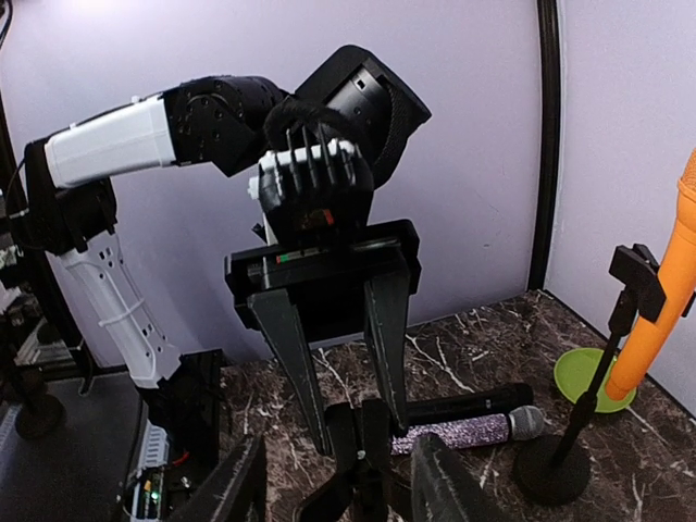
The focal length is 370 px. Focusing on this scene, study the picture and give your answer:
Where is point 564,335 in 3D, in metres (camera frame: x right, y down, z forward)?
(0.435, 0.141, 0.614)

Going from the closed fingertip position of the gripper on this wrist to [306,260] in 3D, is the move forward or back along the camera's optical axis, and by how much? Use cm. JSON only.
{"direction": "forward", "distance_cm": 8.3}

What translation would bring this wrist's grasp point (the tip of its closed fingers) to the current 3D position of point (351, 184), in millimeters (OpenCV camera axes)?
(4, -76, 23)

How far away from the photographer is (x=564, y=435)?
34.9 cm

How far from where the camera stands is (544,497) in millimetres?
340

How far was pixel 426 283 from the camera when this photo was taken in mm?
743

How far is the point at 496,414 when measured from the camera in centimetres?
44.4

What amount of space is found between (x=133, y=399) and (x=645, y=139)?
993 mm

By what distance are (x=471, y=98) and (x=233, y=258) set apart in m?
0.594

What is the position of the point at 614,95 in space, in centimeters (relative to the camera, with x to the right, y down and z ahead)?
(48.2, -29.0, 47.8)

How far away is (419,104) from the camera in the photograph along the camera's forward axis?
0.641ft

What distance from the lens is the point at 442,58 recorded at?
22.11 inches

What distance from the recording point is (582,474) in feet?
1.150

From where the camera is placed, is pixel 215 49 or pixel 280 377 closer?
pixel 215 49

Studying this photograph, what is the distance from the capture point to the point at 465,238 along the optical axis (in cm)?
72.2

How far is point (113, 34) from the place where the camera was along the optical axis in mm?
423

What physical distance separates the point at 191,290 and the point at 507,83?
0.709m

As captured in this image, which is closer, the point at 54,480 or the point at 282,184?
the point at 282,184

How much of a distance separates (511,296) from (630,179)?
40.6 cm

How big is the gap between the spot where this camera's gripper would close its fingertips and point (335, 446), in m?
0.054

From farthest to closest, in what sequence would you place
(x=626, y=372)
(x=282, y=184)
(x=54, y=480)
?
(x=54, y=480) → (x=626, y=372) → (x=282, y=184)

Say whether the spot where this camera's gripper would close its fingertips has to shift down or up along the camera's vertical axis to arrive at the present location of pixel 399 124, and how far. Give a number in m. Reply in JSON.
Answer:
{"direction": "up", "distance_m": 0.130}

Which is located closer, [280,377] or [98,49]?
[98,49]

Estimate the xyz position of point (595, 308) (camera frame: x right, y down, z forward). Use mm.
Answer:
(525, 94, 632)

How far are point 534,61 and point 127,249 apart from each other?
0.847m

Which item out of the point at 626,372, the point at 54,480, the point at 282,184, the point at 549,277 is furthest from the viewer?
the point at 549,277

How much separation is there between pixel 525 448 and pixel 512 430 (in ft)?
0.112
